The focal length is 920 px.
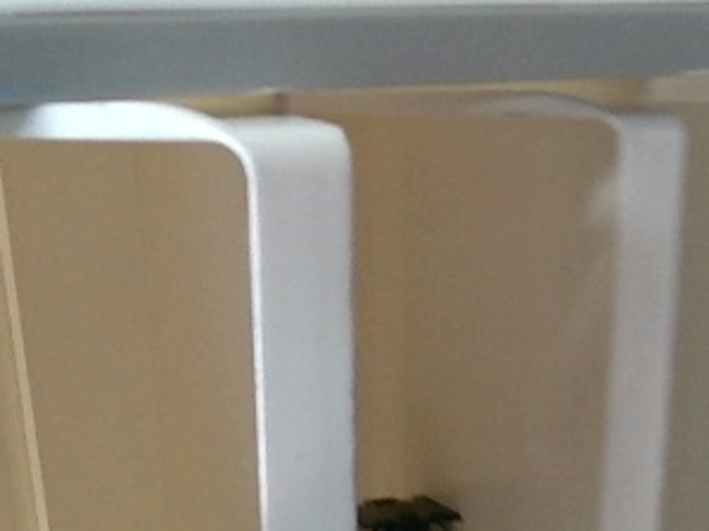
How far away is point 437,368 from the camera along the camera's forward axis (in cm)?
27.1

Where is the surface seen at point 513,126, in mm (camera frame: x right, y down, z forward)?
(35, -30, 202)

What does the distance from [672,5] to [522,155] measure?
6.2 cm

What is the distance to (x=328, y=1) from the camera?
126 millimetres

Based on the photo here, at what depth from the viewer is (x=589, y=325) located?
0.551 feet

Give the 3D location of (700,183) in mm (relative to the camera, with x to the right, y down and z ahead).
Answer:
(90, -21, 236)

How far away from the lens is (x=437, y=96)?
13.8 cm

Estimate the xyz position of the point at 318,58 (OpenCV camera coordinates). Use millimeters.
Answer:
(-5, -28, 125)

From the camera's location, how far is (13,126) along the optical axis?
0.128m

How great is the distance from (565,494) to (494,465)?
4.5 cm

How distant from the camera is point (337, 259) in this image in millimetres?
112

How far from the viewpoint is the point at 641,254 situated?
0.506 feet

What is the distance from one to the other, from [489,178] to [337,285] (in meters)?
0.115

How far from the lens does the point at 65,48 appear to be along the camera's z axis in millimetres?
115

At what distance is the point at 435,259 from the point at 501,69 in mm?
139

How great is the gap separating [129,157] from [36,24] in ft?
0.581

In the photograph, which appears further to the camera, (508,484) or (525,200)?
(508,484)

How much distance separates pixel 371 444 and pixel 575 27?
8.49 inches

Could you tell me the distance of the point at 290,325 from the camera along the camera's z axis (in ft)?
0.371
